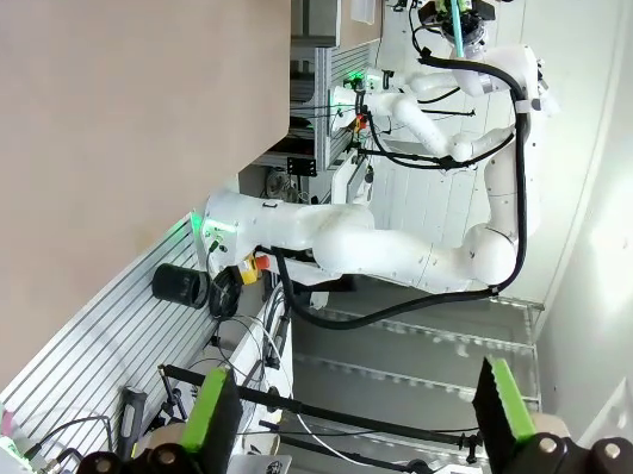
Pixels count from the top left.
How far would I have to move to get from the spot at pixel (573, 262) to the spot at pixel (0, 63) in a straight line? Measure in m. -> 3.78 metres
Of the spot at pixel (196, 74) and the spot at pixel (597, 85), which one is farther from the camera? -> the spot at pixel (597, 85)
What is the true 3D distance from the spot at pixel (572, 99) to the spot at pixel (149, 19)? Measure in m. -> 3.30 metres
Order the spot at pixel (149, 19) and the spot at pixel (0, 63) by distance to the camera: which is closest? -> the spot at pixel (0, 63)
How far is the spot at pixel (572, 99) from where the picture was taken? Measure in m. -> 2.84 metres
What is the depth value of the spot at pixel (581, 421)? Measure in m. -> 2.36 metres
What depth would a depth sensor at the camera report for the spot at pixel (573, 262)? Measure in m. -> 3.16 metres
